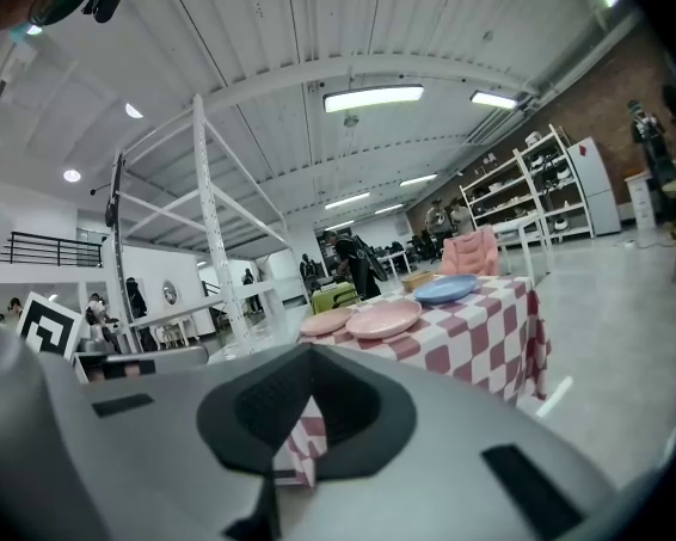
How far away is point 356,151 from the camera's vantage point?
2968mm

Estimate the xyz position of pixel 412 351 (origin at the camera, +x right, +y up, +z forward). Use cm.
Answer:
(18.0, -19.3, 40.4)

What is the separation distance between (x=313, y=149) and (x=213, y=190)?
258.0cm

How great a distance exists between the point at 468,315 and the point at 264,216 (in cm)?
217.4

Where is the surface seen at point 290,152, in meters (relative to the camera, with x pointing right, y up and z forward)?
(-0.695, 1.836, 2.394)

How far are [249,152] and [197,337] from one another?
3958mm

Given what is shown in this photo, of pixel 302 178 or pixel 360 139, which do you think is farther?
pixel 302 178

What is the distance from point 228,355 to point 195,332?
347.7 centimetres

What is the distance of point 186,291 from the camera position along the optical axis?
3.238m

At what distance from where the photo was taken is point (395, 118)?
230.3 cm

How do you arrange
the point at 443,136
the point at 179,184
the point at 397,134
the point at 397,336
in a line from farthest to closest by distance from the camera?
the point at 443,136, the point at 397,134, the point at 179,184, the point at 397,336

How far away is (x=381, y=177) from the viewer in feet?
14.696

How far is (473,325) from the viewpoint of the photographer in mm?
419

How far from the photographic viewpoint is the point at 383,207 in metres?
5.628

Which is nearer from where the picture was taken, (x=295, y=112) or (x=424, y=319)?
(x=424, y=319)

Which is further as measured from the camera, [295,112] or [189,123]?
[295,112]

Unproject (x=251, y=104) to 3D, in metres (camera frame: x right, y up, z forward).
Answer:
(-0.864, 1.756, 1.318)

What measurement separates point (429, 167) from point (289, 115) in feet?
14.728

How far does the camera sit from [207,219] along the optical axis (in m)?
0.506

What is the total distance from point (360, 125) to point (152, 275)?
533.8 cm

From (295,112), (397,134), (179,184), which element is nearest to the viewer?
(179,184)

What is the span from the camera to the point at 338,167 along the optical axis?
10.206ft

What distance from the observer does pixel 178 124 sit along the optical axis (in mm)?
512
